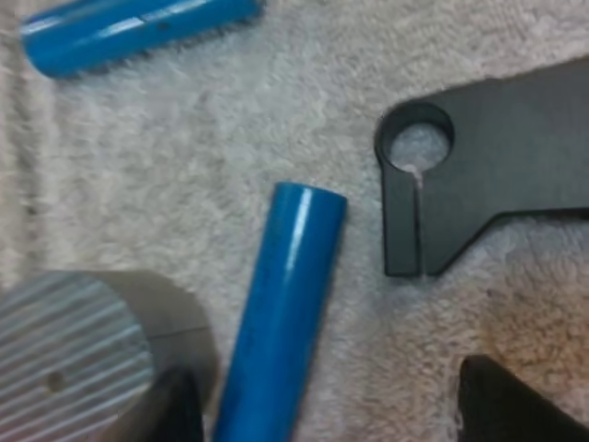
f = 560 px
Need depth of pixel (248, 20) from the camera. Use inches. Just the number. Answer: 6.0
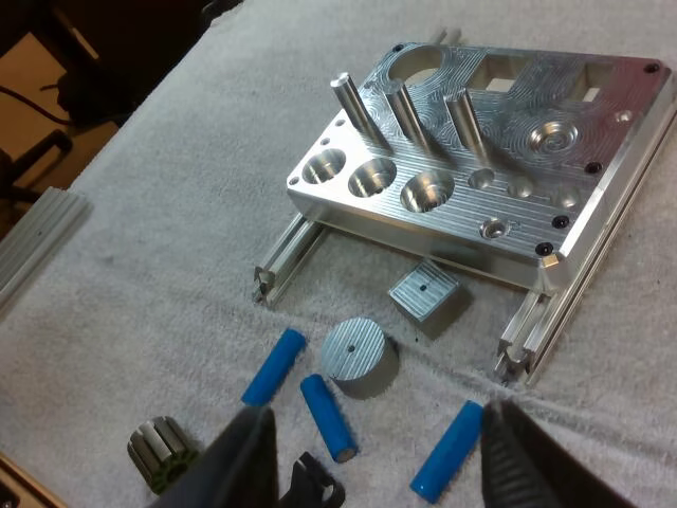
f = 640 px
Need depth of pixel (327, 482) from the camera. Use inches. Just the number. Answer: 16.4
